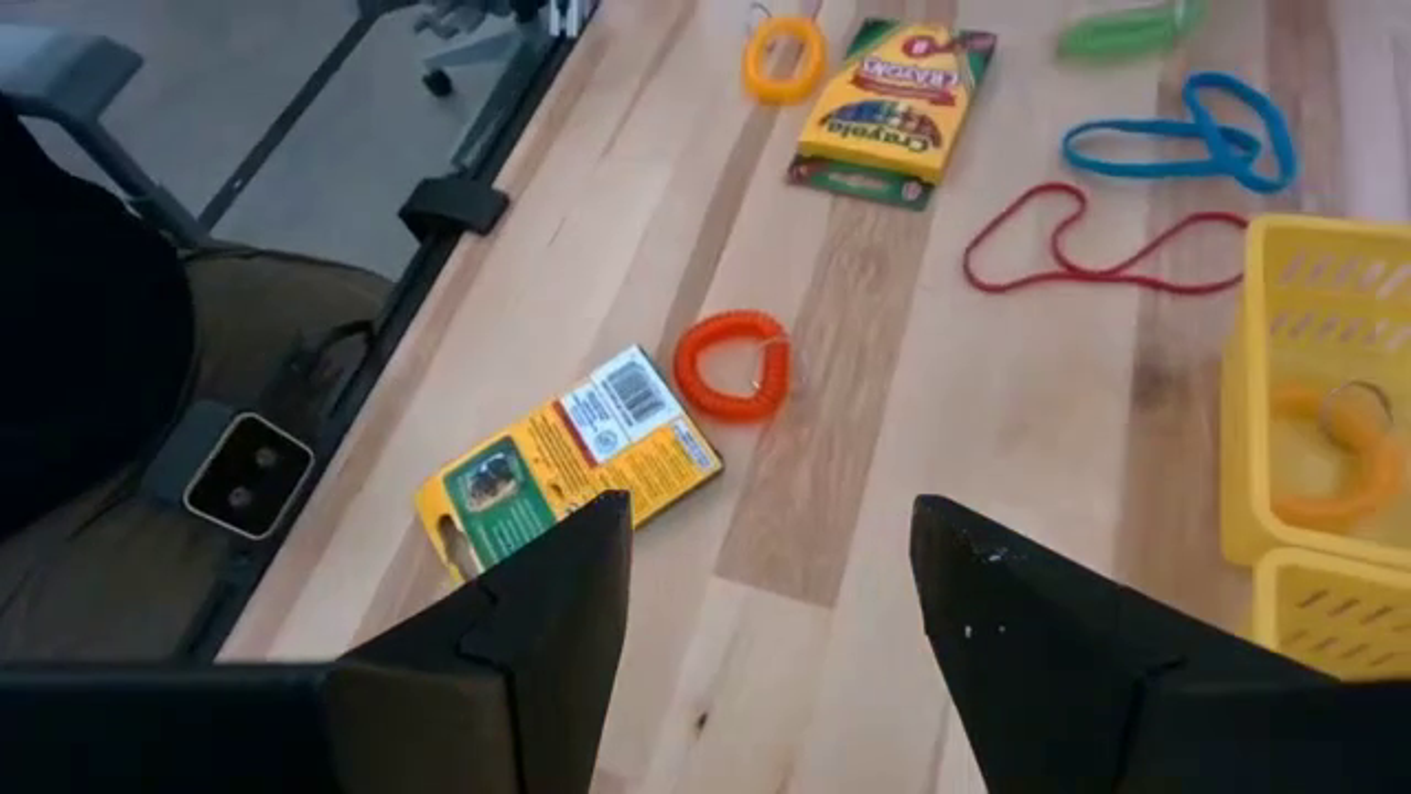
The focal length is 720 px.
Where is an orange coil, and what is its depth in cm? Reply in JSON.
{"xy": [733, 327], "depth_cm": 31.3}
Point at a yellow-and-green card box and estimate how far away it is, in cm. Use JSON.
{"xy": [609, 440], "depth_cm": 28.9}
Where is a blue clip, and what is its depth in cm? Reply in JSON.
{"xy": [1231, 144], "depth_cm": 31.7}
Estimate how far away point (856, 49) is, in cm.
37.7
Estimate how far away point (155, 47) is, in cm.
219.1
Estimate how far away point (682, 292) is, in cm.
33.2
